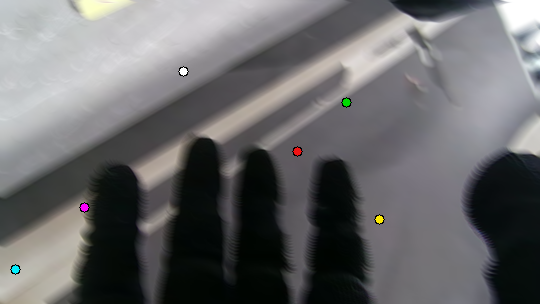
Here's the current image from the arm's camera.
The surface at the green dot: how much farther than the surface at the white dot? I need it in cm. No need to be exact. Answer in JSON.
{"value_cm": 25}
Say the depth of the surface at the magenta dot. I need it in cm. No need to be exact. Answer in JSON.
{"value_cm": 42}
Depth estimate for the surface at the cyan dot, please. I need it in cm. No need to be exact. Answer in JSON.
{"value_cm": 37}
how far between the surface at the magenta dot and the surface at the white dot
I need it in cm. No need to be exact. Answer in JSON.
{"value_cm": 25}
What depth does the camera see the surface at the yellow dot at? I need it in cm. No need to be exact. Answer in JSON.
{"value_cm": 68}
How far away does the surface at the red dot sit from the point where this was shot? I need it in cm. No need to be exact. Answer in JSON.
{"value_cm": 61}
